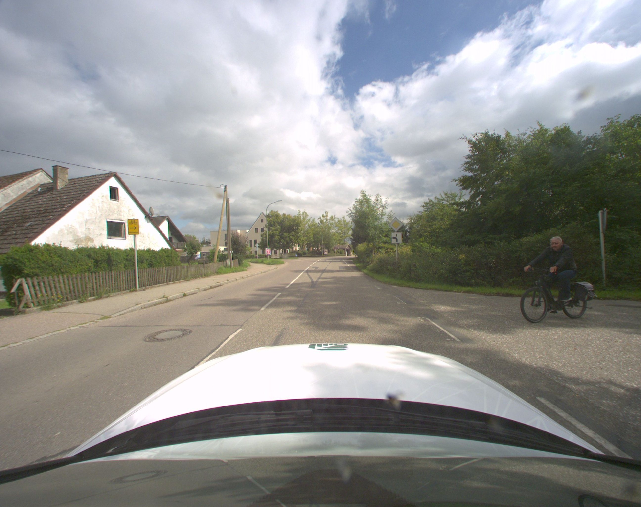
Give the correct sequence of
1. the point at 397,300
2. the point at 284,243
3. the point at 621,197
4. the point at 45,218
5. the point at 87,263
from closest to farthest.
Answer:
the point at 397,300, the point at 87,263, the point at 621,197, the point at 45,218, the point at 284,243

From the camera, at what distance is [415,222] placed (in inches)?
953

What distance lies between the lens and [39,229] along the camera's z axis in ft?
41.7

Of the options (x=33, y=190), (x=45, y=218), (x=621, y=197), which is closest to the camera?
(x=621, y=197)

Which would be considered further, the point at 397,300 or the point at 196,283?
the point at 196,283

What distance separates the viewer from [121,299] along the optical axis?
25.9 ft

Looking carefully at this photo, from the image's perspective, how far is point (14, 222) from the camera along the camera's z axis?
1407 cm

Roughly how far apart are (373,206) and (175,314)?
16.9 meters

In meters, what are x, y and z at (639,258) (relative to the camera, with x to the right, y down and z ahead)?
(10.43, 0.19, 7.95)

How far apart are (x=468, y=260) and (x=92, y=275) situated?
549 inches

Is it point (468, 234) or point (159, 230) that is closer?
point (468, 234)

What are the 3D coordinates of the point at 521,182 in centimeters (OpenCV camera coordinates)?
(910, -318, 1108)

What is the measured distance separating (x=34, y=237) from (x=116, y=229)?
6612 mm

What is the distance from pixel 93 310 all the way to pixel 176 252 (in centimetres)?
917

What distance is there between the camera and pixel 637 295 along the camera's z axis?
22.8 feet

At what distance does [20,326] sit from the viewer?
5.09m

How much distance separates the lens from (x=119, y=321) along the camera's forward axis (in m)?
5.62

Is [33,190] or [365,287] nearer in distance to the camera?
[365,287]

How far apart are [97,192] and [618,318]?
23.3 metres

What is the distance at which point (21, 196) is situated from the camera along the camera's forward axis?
16743 millimetres

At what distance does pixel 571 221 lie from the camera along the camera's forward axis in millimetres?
10340

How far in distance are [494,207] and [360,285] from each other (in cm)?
711

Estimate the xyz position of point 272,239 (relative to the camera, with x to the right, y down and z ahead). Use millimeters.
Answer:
(-11838, -2702, 53754)
